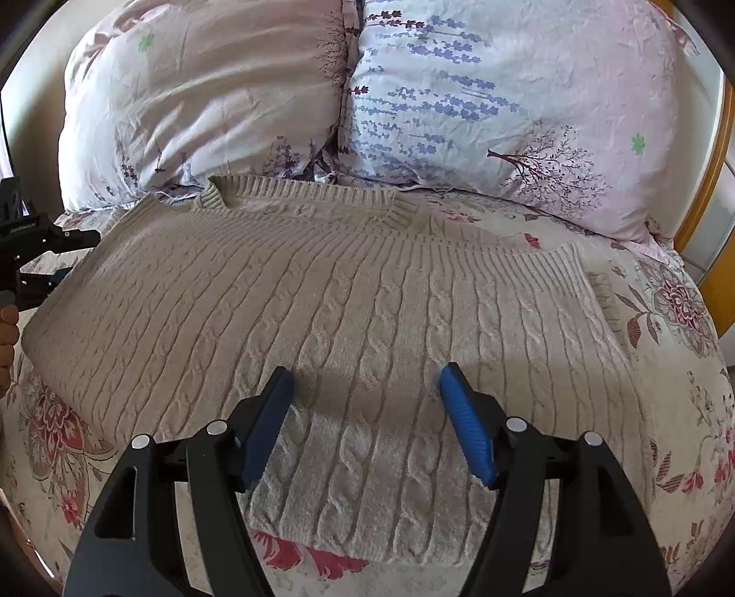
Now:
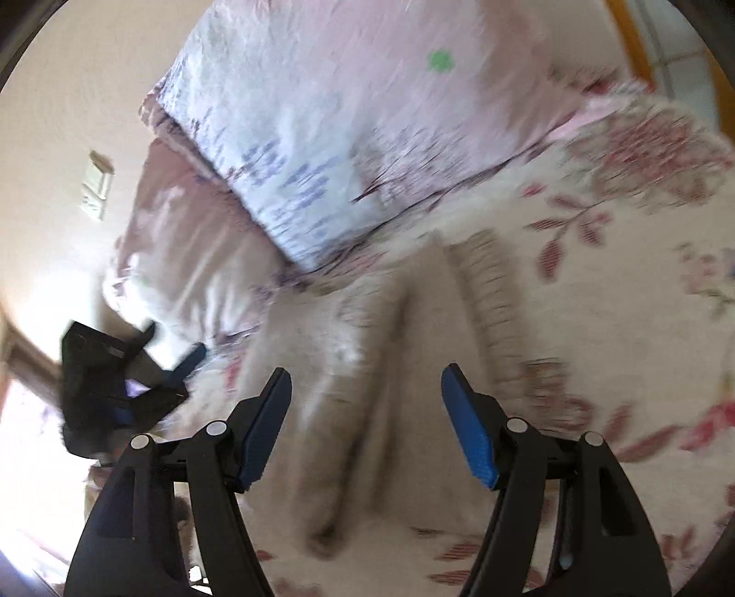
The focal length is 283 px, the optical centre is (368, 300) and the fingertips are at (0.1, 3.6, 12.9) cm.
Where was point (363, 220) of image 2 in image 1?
[474, 175]
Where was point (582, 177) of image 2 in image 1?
[646, 288]
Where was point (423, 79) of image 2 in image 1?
[624, 140]
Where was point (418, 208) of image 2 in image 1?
[514, 208]
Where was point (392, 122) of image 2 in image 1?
[584, 138]
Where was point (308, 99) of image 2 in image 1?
[552, 56]
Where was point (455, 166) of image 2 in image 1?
[579, 206]
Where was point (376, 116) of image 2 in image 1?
[580, 122]
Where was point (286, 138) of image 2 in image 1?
[497, 51]
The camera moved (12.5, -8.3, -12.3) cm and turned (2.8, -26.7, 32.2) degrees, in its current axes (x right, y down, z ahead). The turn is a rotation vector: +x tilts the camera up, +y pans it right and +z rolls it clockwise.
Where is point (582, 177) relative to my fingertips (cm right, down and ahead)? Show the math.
Same point in image 1: (646, 288)
Lens distortion: too large to triangulate
Depth by eye ≈ 17.6 cm
Right of the camera ≈ 18.7 cm
Down from the camera ≈ -10.7 cm
Offset = (right, down, depth) − fingertips = (18.7, -10.7, 17.6) − (0.1, 3.6, 12.9) = (18.6, -14.3, 4.7) cm
Would the fingertips close on that exact spot? no
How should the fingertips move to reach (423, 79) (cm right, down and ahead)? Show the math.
Same point in image 1: (624, 140)
Lens distortion: too large to triangulate
Depth by eye ≈ 18.2 cm
Right of the camera ≈ 4.7 cm
Down from the camera ≈ -18.8 cm
Offset = (right, down, depth) − fingertips = (4.7, -18.8, 18.2) − (0.1, 3.6, 12.9) = (4.6, -22.4, 5.3) cm
Would the fingertips close on that exact spot? no
